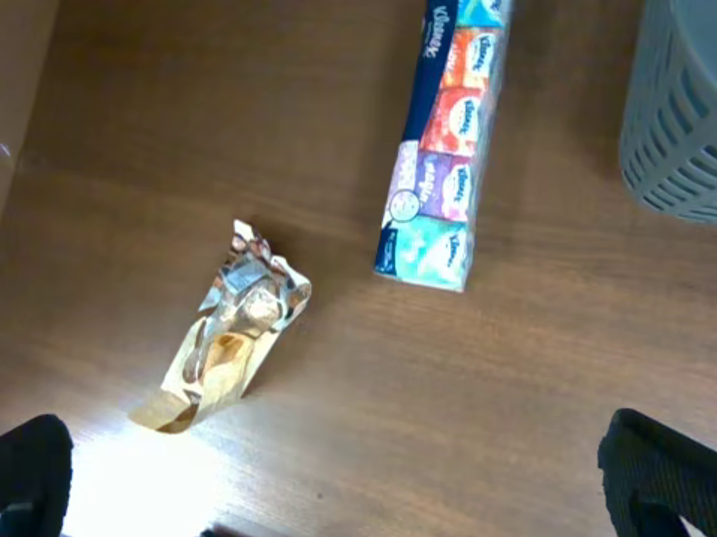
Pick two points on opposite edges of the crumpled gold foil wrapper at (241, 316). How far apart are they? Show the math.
Physical size: about 18.0 cm
Edge pixels: (179, 431), (275, 254)
Size in pixels = sqrt((275 - 179)^2 + (431 - 254)^2) = 201 px
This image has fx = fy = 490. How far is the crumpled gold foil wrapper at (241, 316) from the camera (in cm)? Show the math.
Distance from the camera = focal length * physical size / size in pixels = 490 * 18.0 / 201 = 43.9 cm
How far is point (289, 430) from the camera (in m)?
0.462
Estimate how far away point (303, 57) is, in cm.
50.0
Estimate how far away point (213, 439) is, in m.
0.481
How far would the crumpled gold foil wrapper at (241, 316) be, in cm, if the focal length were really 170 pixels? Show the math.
Distance from the camera = focal length * physical size / size in pixels = 170 * 18.0 / 201 = 15.2 cm
